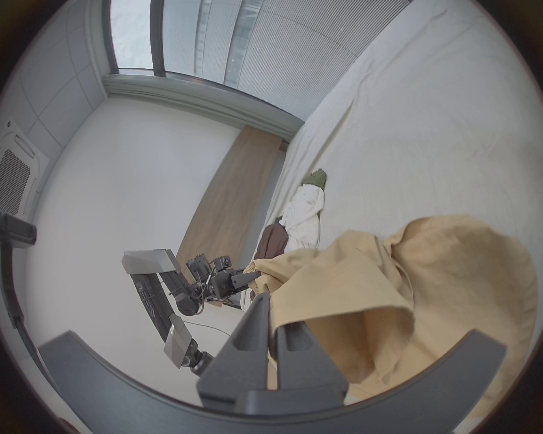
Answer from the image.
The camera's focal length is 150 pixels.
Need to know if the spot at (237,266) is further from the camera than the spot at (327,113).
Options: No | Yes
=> Yes
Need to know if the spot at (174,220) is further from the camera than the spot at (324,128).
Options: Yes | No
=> Yes
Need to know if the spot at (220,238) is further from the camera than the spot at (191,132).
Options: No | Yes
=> No
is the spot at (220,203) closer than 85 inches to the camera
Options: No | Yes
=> Yes
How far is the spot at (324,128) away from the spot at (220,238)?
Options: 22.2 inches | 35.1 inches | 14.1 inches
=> 35.1 inches
